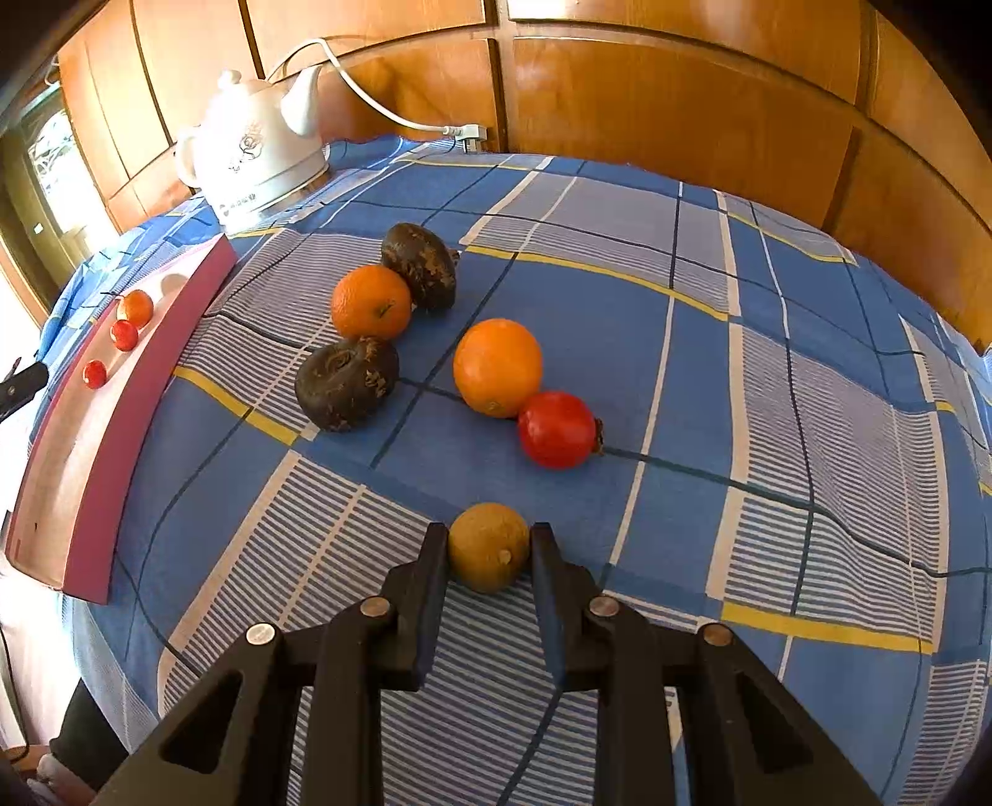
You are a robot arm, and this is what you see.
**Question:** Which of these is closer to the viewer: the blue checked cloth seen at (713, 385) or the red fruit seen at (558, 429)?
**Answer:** red fruit

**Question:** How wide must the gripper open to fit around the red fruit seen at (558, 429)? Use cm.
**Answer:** 2.8

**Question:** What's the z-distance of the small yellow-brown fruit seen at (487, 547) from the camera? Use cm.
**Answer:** 10.6

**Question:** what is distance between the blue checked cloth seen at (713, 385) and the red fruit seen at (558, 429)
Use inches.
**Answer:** 3.4

